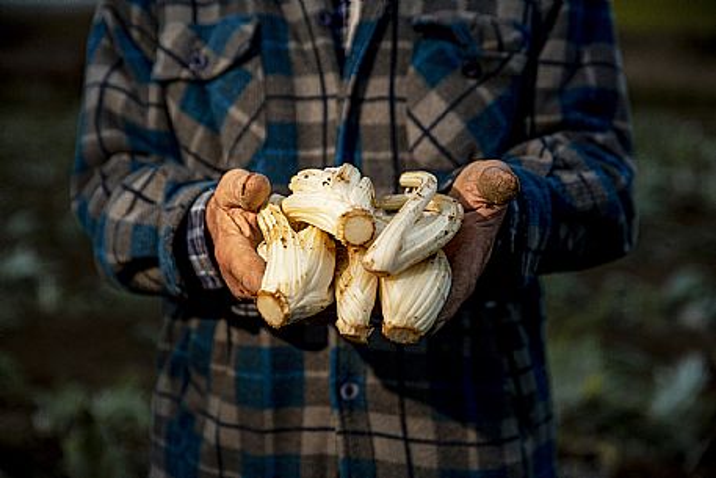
Operator: I'm about to grab the white vegetable near (293, 270). How wide is it, in m?
Robot: approximately 0.05 meters
Operator: What is the maximum extent of the shirt pocket near (462, 86), in m?
Robot: approximately 0.14 meters
